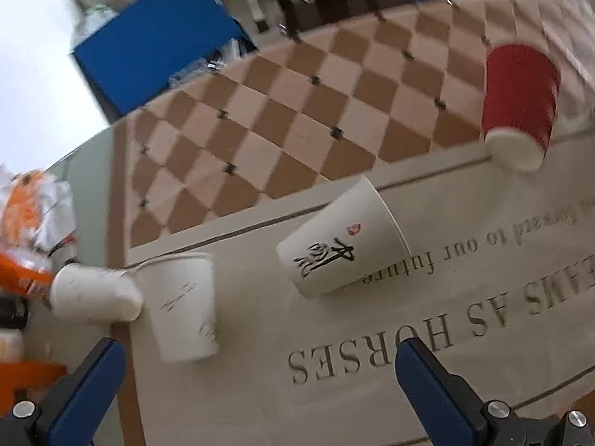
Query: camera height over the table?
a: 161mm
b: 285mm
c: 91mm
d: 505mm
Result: b
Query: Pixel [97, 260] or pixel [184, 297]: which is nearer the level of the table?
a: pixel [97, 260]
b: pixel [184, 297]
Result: a
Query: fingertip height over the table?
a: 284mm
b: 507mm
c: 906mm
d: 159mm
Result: d
